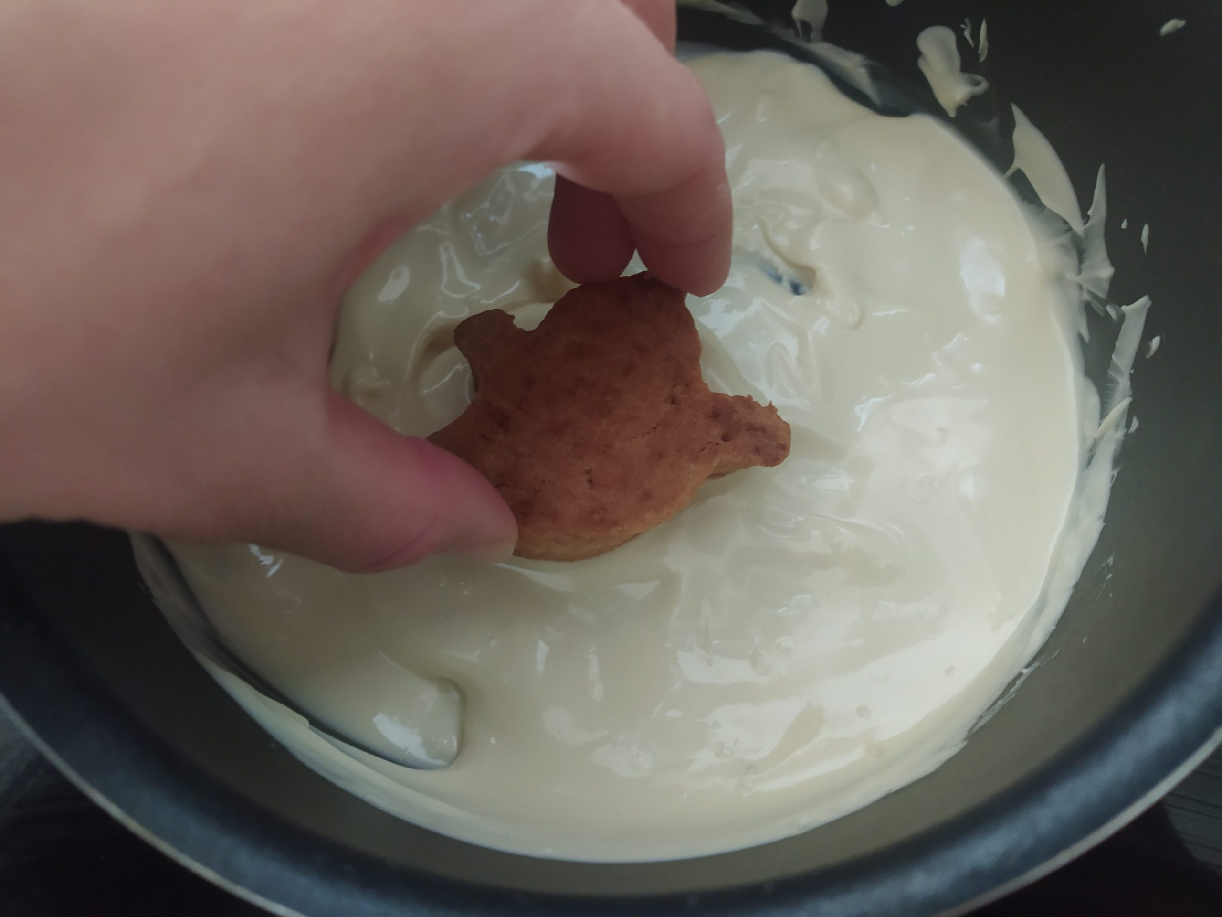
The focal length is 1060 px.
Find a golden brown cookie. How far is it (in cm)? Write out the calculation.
Pixel: (600, 416)
Endpoints: (434, 433), (788, 426)
Span in the image = √((788 - 434)² + (433 - 426)²) = 354 px
Actual span ≈ 5.8 cm
Distance = focal length × actual span / span in the image = 1060 × 5.8 / 354 = 17.4 cm
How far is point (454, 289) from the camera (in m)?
0.20
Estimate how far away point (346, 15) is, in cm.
11.2
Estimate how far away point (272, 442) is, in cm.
12.3
